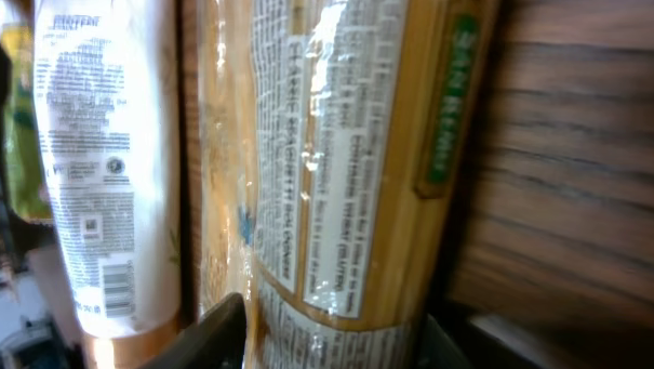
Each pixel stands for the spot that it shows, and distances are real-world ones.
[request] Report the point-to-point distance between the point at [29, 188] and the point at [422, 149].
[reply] 9.1 inches.
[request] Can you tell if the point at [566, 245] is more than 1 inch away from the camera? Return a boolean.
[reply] True
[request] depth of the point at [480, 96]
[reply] 3.1 inches.
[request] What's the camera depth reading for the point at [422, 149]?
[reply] 2.5 inches.
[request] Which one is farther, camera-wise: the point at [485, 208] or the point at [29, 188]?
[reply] The point at [29, 188].
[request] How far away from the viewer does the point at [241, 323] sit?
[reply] 3.5 inches.
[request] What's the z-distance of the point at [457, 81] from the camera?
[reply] 2.4 inches.
